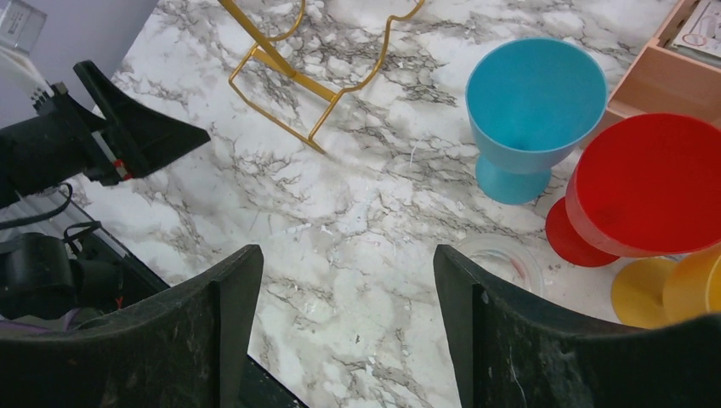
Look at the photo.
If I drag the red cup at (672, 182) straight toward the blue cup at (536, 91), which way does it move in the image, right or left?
left
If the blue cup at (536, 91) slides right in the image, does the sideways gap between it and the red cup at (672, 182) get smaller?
yes
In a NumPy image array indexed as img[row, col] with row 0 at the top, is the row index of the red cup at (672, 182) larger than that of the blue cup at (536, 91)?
yes
